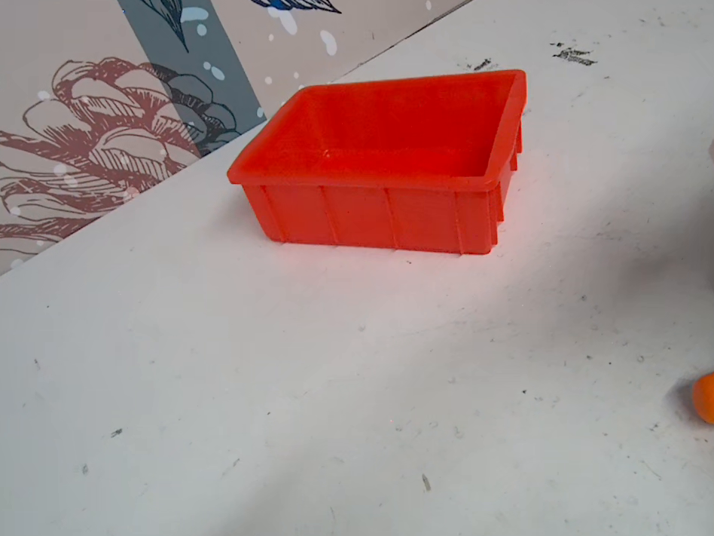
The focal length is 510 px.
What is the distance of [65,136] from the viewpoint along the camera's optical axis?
0.521m

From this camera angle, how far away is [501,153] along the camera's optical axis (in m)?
0.308

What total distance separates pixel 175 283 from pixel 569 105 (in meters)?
0.359

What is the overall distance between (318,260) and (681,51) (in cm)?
37.9

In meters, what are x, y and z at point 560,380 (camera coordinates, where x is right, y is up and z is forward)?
(0.107, -0.055, 0.255)

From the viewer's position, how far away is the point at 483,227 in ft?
1.049

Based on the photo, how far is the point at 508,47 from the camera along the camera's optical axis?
55.3cm

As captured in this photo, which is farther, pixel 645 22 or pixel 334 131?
pixel 645 22

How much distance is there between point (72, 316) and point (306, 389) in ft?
0.741

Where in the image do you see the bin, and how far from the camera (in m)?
(382, 216), 0.345 m

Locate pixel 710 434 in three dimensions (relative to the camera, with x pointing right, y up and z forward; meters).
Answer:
(0.161, -0.071, 0.213)

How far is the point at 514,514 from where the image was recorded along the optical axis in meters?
0.214

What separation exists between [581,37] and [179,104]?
1.406 ft

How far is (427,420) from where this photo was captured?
26.0cm

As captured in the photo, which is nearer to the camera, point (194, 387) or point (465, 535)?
point (465, 535)

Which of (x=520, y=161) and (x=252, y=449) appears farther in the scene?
(x=520, y=161)

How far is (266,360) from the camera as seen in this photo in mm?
321

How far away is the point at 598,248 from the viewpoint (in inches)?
12.30
